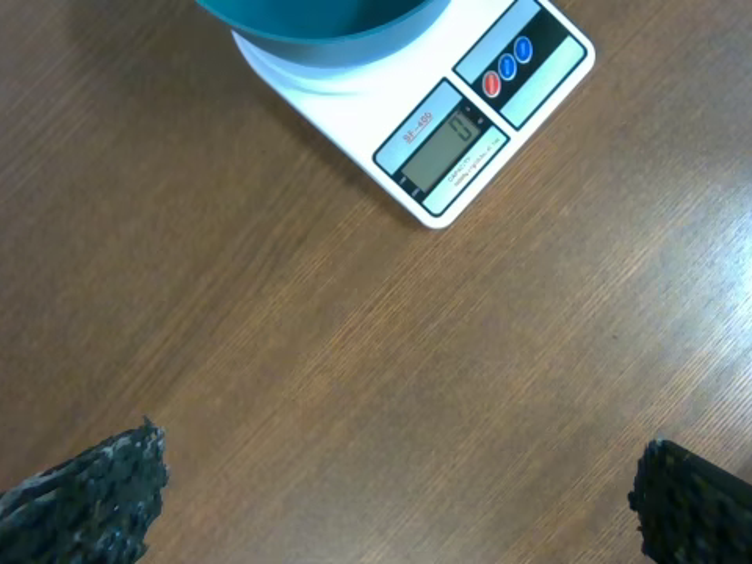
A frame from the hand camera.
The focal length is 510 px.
Prompt: What distance lies between the display and the tips of the gripper?
Response: Approx. 250 millimeters.

Prompt: Is the gripper to the left of the white scale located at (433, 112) in the image? Yes or no?
Response: Yes.

Prompt: How far is it, along the gripper's heading, from the fingertips to the white scale?
Response: Approx. 252 millimeters.

